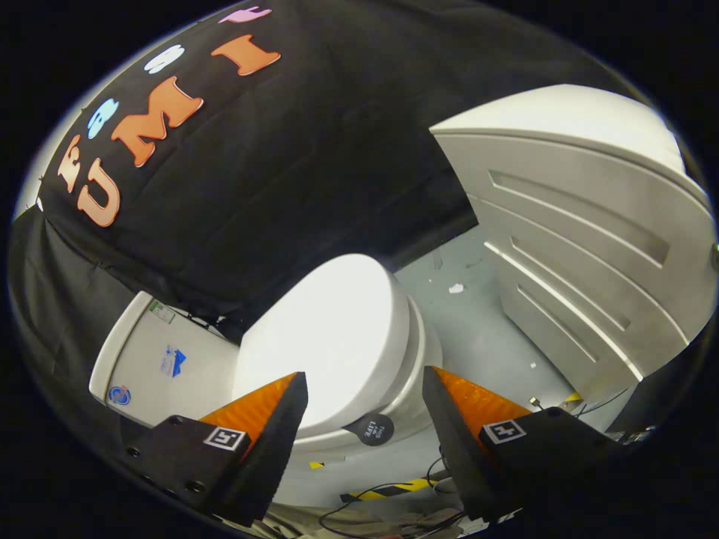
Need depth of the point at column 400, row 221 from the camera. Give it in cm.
102.2 cm
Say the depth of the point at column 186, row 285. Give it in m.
1.012 m
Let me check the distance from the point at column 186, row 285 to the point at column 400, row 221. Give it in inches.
42.9 in
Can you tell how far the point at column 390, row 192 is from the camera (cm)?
92.4 cm
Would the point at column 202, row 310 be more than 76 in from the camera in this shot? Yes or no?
No
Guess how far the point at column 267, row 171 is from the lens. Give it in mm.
769 mm
